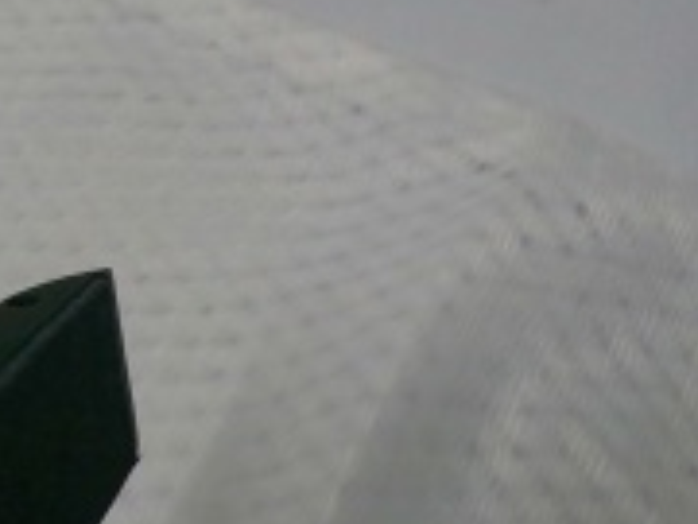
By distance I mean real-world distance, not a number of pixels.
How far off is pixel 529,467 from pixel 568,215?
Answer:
46mm
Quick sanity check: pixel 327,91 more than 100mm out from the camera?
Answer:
yep
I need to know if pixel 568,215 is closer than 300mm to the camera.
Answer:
yep
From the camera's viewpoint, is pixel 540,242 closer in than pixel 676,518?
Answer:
nope
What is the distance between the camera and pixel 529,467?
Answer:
121mm
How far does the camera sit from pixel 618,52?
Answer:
162mm
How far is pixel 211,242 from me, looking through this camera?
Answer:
143mm
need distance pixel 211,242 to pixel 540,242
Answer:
55mm
